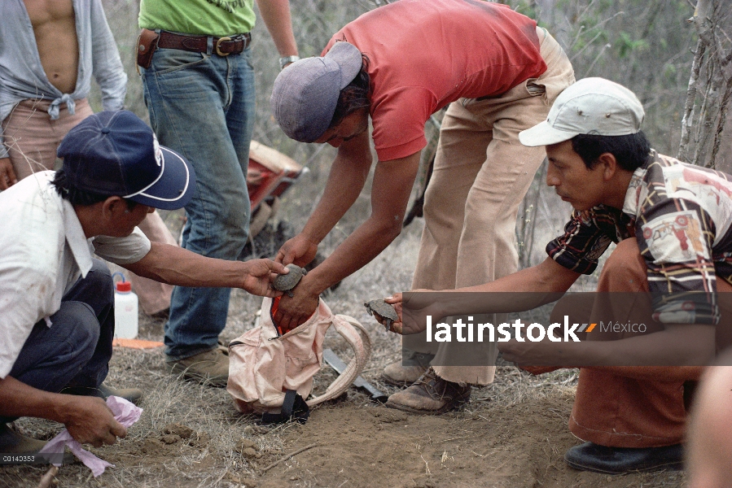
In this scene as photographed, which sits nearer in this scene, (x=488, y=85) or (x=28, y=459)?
(x=28, y=459)

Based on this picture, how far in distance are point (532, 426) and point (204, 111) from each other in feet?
6.26

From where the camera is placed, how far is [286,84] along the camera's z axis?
7.79ft

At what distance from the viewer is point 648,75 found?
22.0 feet

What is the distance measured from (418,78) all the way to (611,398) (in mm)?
1245

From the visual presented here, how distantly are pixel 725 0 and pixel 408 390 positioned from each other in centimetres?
221

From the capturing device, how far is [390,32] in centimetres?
252

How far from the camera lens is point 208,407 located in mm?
2990

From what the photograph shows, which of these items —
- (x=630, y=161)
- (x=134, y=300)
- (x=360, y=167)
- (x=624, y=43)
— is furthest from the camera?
(x=624, y=43)

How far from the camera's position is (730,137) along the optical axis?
3127 millimetres

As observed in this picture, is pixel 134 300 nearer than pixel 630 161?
No

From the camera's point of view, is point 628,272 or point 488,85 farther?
point 488,85

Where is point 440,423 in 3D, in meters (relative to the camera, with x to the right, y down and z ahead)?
(0.30, 0.73, 2.86)

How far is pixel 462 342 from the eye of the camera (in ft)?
9.63

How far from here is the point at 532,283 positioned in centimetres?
258

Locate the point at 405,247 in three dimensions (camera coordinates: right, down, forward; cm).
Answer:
(32, 3, 581)

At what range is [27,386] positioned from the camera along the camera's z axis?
2.03 metres

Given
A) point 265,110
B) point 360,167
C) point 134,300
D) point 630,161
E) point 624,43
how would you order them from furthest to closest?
point 265,110, point 624,43, point 134,300, point 360,167, point 630,161

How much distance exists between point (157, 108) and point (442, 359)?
1.65m

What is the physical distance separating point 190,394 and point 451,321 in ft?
3.91

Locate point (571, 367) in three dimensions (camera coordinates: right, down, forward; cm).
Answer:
(61, 37, 209)

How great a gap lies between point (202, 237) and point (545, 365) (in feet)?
5.57

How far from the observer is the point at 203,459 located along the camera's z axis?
245 cm
